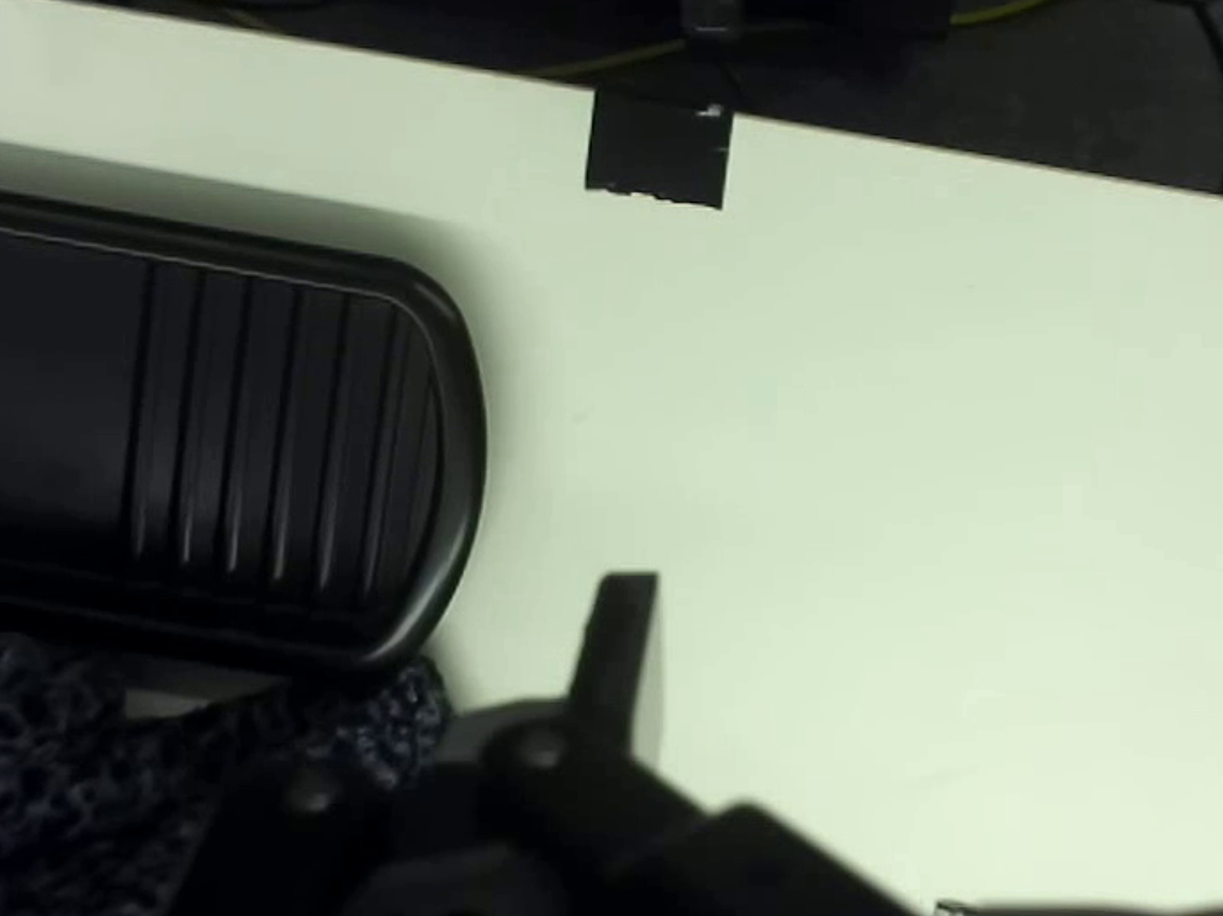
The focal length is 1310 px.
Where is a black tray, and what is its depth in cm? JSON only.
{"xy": [111, 426], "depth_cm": 48.0}
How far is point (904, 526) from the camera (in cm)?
48.9
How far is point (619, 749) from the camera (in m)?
0.117
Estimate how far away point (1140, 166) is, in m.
1.238
